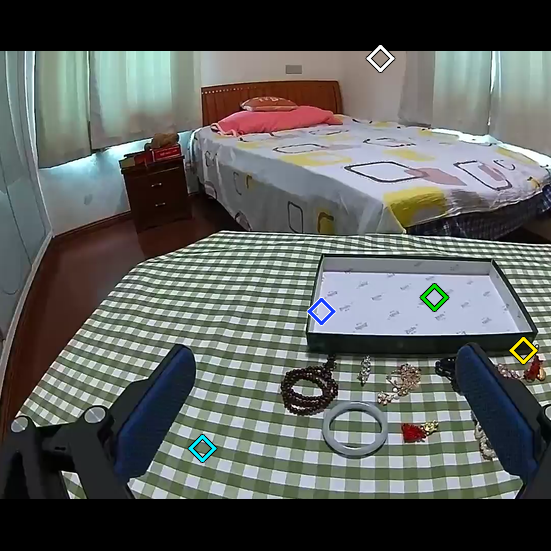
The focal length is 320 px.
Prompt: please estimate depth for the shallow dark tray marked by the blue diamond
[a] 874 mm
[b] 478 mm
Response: b

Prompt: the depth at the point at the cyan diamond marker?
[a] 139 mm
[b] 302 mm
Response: b

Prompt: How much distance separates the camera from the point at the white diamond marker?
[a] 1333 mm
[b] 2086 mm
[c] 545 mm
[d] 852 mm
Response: b

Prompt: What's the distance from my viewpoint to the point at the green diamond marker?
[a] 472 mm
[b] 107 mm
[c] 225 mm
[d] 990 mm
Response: a

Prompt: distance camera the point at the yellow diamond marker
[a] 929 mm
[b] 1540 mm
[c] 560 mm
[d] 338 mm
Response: d

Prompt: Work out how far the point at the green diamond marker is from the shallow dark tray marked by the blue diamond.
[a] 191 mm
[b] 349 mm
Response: a

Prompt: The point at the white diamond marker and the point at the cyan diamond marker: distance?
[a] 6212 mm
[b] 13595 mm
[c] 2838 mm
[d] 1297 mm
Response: c

